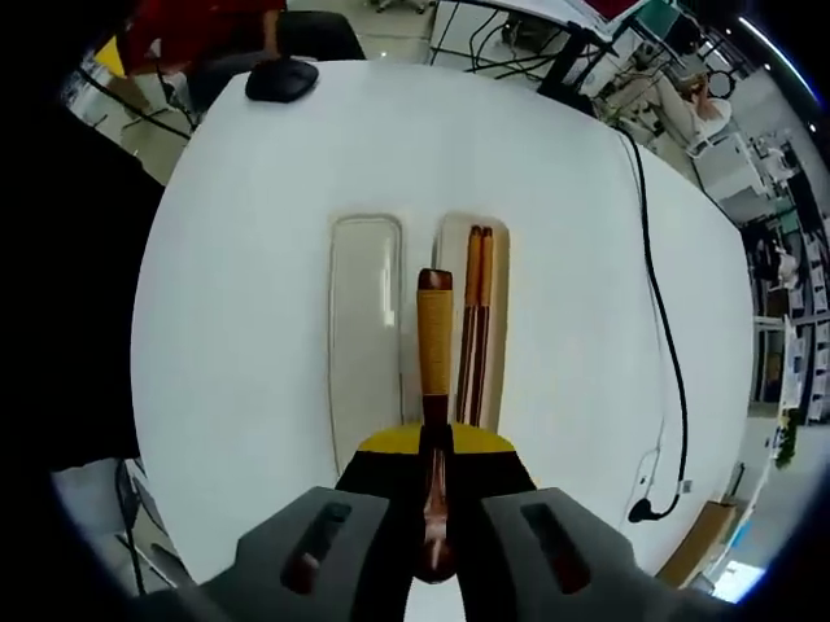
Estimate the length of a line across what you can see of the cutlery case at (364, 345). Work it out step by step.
Actual span ≈ 5.0 cm
Endpoints: (328, 345), (398, 345)
Span in the image = 398 - 328 = 70 px
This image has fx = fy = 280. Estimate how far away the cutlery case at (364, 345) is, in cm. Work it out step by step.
Distance from the camera = focal length · actual span / span in the image = 280 · 5.0 / 70 = 20.0 cm
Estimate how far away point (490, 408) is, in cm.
18.5
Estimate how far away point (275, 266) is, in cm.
18.5
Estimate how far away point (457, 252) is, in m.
0.202
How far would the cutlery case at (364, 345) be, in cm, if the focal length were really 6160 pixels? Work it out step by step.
Distance from the camera = focal length · actual span / span in the image = 6160 · 5.0 / 70 = 440.0 cm
